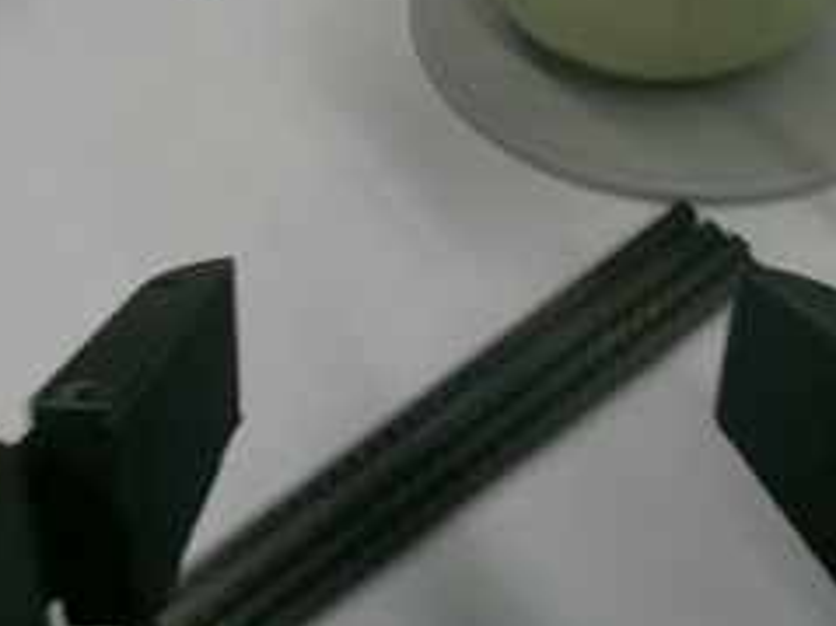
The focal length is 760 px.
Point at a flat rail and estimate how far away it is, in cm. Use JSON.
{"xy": [487, 417], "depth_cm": 16.5}
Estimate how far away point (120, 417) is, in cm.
6.6
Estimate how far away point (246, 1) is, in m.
0.249
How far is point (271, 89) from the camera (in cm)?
22.7
